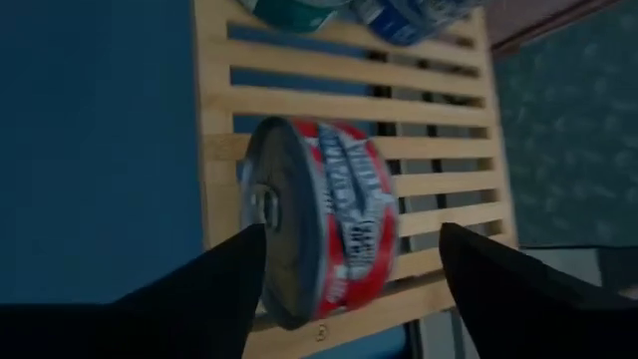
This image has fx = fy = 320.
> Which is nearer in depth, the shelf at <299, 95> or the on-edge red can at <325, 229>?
on-edge red can
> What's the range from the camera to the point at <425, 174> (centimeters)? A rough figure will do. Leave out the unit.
24
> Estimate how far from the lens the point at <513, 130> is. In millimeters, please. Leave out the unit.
1588
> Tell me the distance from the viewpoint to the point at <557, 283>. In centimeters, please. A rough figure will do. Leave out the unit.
7
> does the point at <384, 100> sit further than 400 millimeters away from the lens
No.
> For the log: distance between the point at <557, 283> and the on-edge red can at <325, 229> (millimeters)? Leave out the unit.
59
